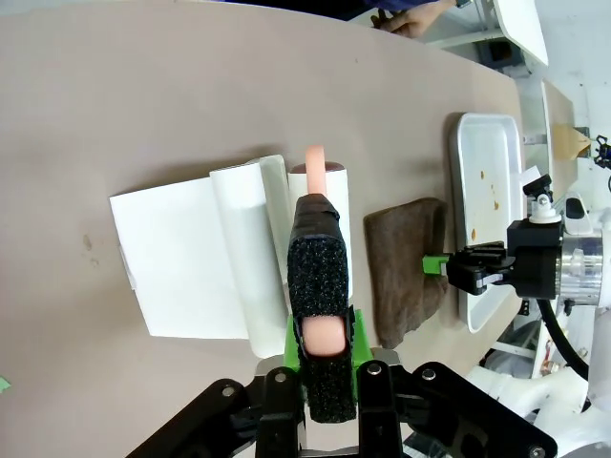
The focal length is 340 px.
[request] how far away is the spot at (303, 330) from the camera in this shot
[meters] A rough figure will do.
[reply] The distance from the camera to the spot at (303, 330) is 0.11 meters.
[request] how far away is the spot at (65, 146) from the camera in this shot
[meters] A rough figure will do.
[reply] The distance from the camera to the spot at (65, 146) is 0.17 meters.
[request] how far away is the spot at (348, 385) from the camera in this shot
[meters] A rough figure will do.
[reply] The distance from the camera to the spot at (348, 385) is 0.11 meters.
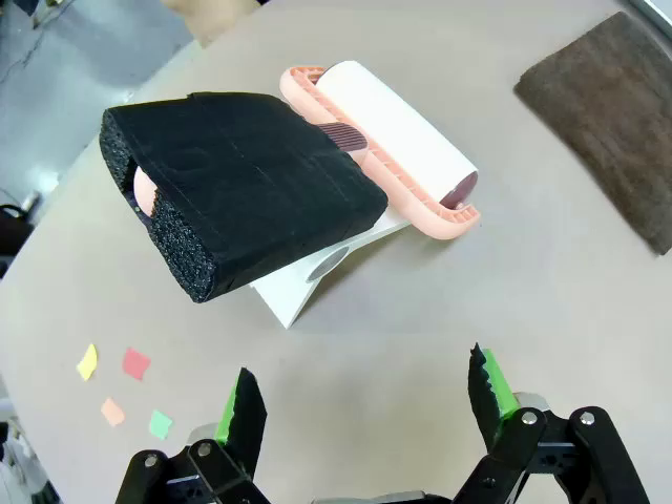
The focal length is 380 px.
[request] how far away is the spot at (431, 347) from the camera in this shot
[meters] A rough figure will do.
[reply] The distance from the camera to the spot at (431, 347) is 0.23 meters.
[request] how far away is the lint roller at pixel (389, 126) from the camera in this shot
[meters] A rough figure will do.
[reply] The distance from the camera to the lint roller at pixel (389, 126) is 0.18 meters.
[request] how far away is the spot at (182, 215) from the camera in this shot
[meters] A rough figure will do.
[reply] The distance from the camera to the spot at (182, 215) is 0.09 meters.
